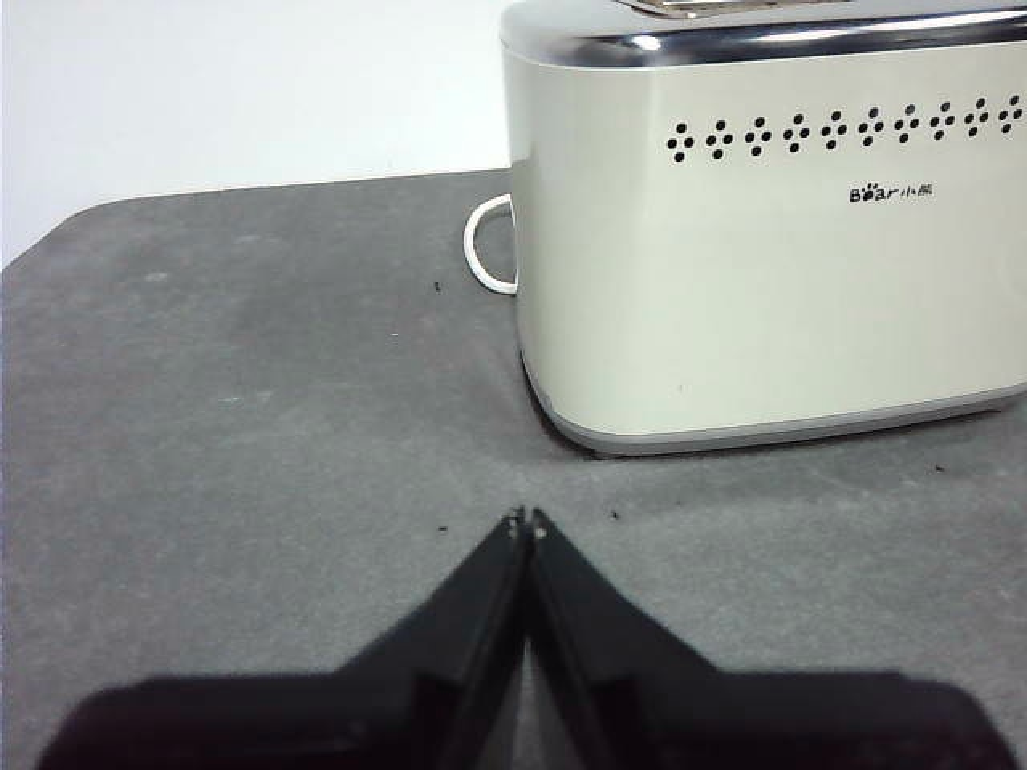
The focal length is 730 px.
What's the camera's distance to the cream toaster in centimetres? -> Its depth is about 26.5 centimetres.
